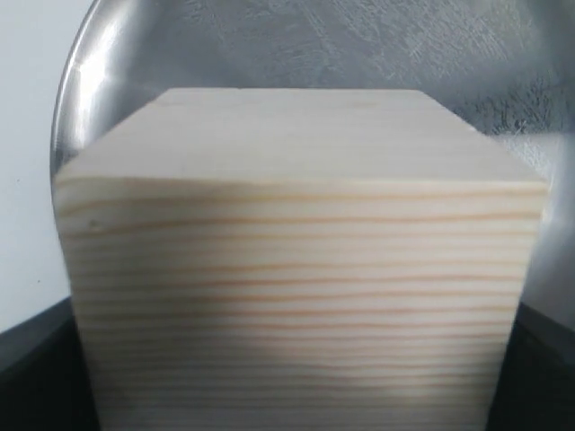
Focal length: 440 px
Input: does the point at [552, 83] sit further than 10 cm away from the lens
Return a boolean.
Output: true
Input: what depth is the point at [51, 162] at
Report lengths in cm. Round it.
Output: 24 cm
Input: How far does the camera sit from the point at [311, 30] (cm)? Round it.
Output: 21 cm
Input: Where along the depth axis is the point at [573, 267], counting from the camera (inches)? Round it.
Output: 6 in
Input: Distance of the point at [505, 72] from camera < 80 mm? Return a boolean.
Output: false
